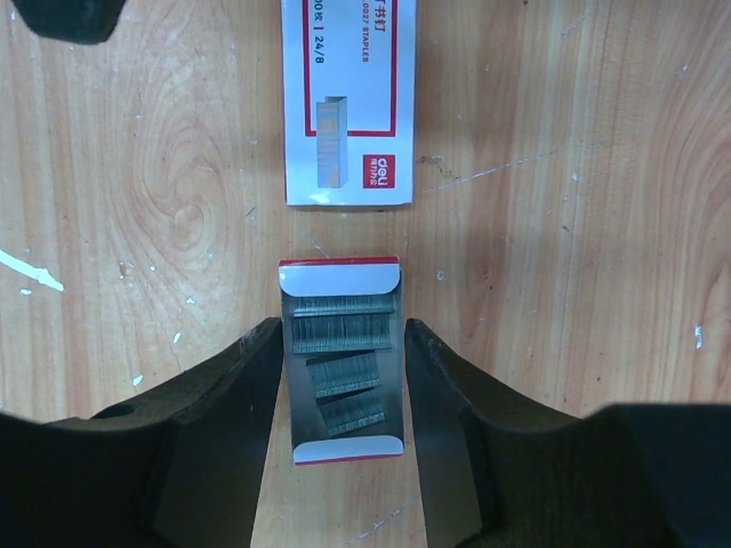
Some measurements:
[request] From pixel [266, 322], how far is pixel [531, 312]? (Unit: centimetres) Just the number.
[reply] 9.3
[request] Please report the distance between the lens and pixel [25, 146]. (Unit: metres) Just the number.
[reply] 0.136
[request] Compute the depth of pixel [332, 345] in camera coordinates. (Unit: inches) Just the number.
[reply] 5.8
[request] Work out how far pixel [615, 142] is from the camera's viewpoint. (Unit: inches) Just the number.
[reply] 5.9
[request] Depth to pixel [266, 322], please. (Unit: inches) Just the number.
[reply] 5.6
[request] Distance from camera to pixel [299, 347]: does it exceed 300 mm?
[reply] No.
